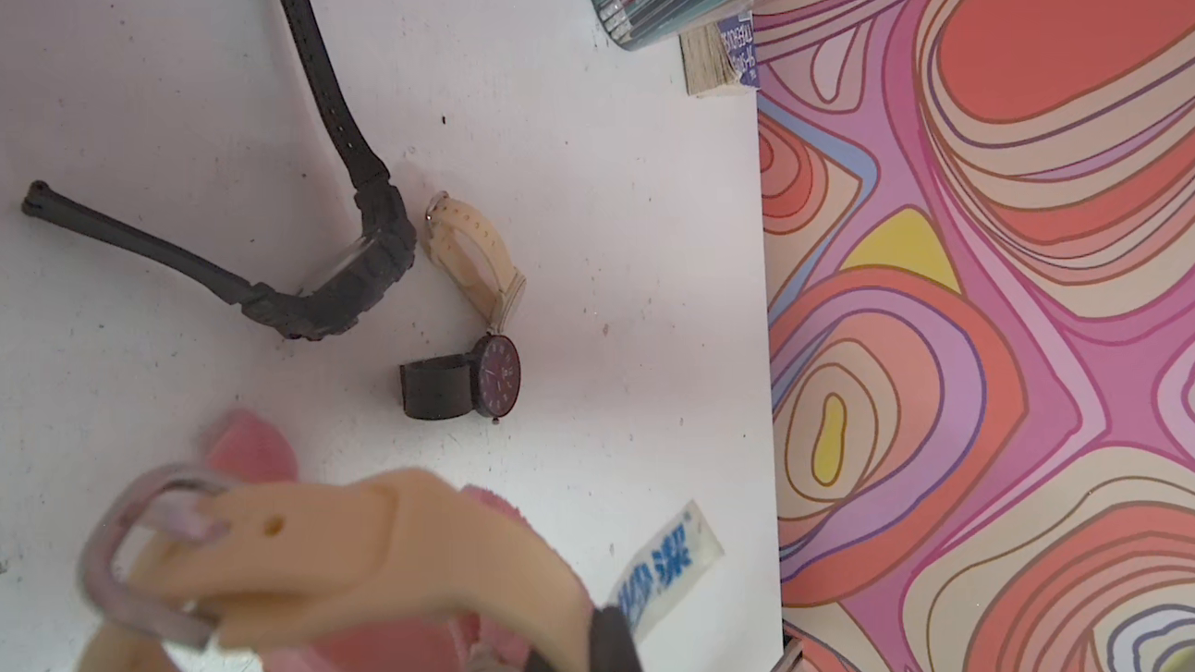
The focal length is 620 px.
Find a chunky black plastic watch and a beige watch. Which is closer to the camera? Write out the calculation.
Chunky black plastic watch: at (311, 314), depth: about 21.7 cm
Beige watch: at (459, 230), depth: about 29.5 cm
Compare the depths: 21.7 < 29.5
Closer to the camera: chunky black plastic watch
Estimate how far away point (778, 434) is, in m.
0.721
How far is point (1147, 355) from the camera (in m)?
0.529
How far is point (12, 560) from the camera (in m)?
0.176
